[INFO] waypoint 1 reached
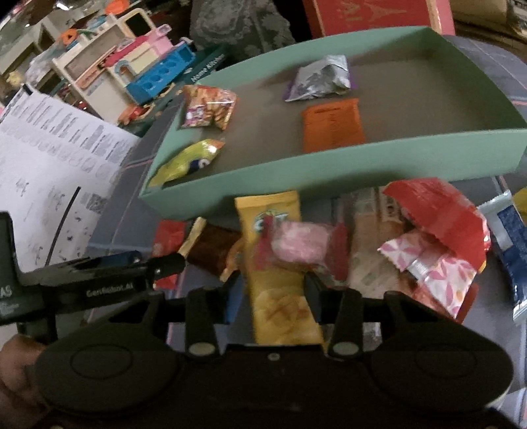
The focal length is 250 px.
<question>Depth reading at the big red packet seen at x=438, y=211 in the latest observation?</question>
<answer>I'd say 12.4 centimeters.</answer>
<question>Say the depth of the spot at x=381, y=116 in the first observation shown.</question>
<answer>It's about 23.0 centimeters away.</answer>
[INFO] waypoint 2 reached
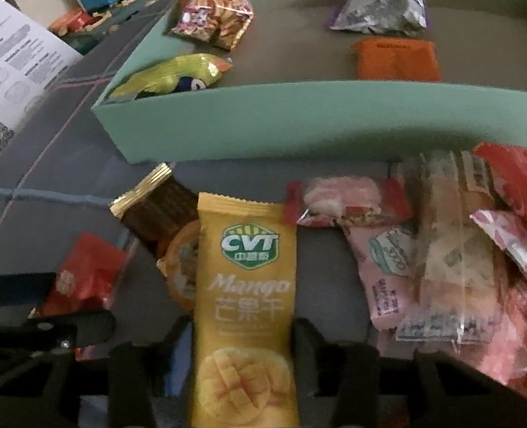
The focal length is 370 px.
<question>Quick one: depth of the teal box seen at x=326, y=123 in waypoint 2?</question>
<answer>I'd estimate 20.1 centimeters.</answer>
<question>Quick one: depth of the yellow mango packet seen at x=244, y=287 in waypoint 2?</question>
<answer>14.9 centimeters or so.</answer>
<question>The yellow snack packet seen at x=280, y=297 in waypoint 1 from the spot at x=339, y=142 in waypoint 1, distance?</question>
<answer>Straight line: 14.1 centimeters.</answer>
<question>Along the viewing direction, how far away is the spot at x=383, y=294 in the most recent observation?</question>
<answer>It's about 15.6 centimeters away.</answer>
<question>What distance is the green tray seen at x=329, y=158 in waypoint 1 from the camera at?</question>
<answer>About 16.9 centimeters.</answer>
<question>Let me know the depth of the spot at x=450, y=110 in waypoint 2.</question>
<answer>I'd estimate 17.3 centimeters.</answer>
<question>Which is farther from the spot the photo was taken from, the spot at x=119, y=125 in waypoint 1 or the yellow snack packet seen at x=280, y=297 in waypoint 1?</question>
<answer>Farther: the spot at x=119, y=125 in waypoint 1</answer>
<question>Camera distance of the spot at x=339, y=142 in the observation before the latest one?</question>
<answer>20.6 centimeters from the camera.</answer>
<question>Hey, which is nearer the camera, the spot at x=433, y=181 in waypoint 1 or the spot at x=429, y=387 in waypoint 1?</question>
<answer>Closer: the spot at x=429, y=387 in waypoint 1</answer>
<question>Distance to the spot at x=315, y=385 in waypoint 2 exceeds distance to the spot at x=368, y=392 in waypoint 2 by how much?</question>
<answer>by 2.8 centimeters</answer>
